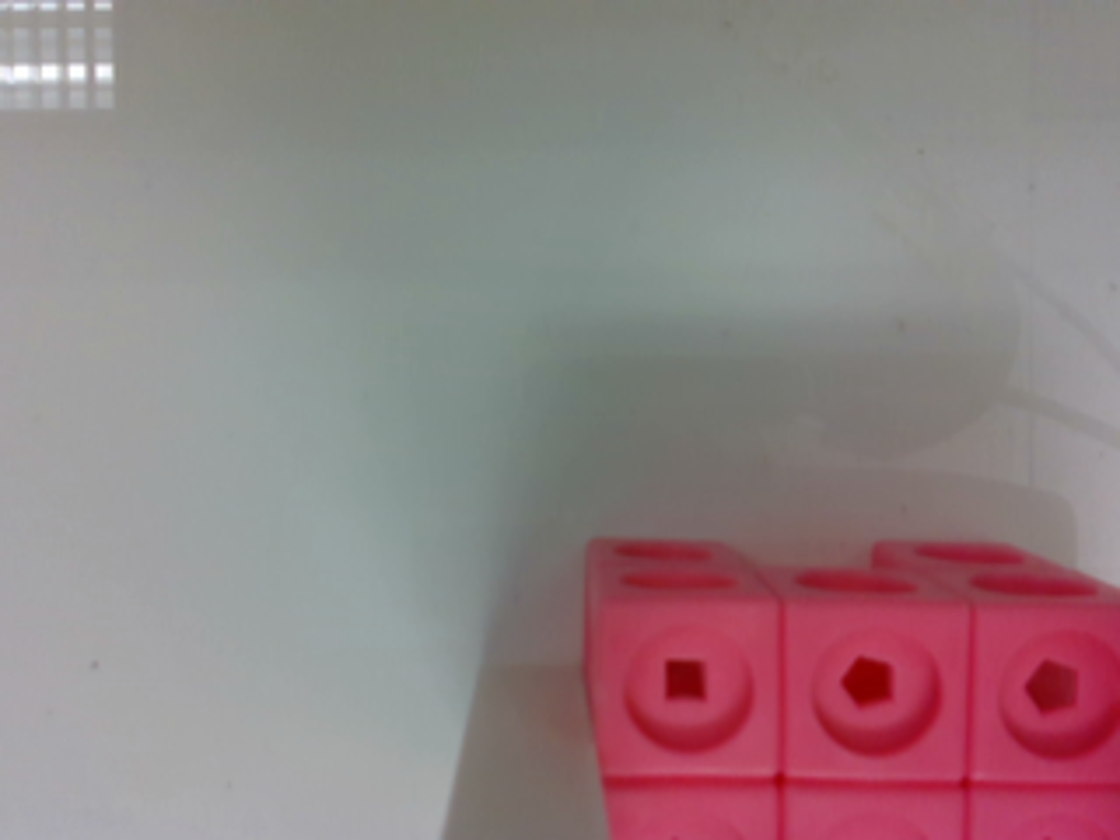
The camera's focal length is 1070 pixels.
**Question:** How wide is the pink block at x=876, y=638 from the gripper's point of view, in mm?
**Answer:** Width-wise, the pink block at x=876, y=638 comes in at 19 millimetres.

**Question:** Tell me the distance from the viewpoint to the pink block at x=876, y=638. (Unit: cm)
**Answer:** From the viewpoint of this photo, the pink block at x=876, y=638 is 11.2 centimetres away.

